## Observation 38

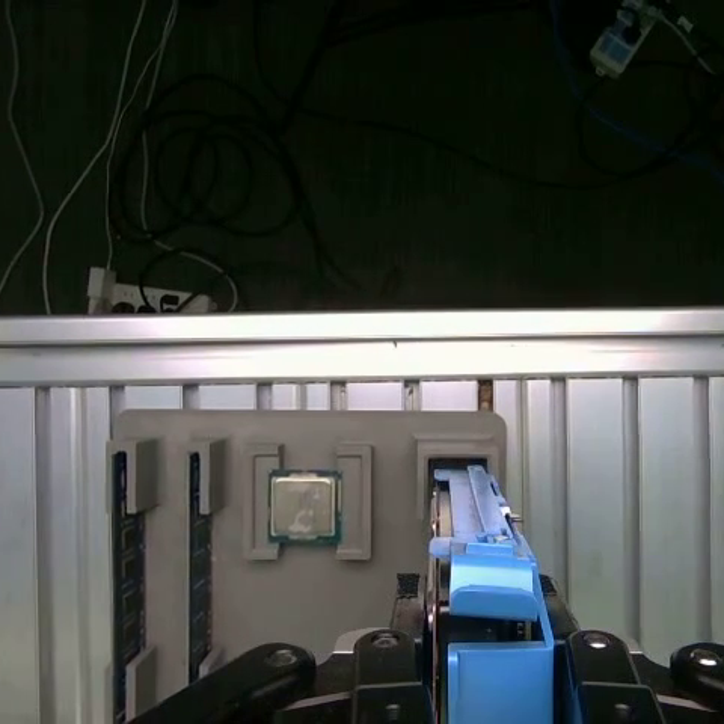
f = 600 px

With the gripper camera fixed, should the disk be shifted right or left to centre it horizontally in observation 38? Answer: left
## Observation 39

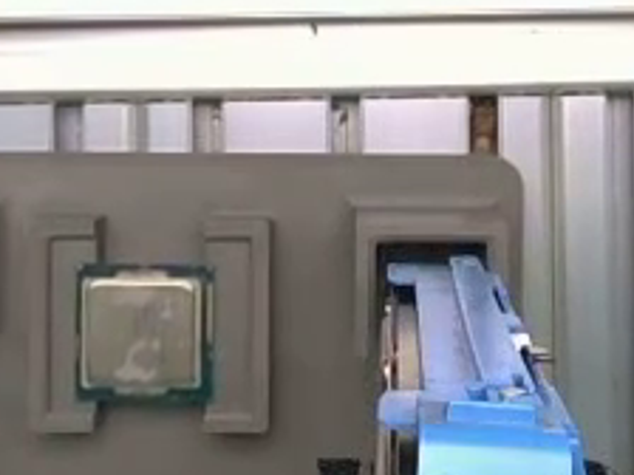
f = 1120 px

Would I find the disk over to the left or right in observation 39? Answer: right
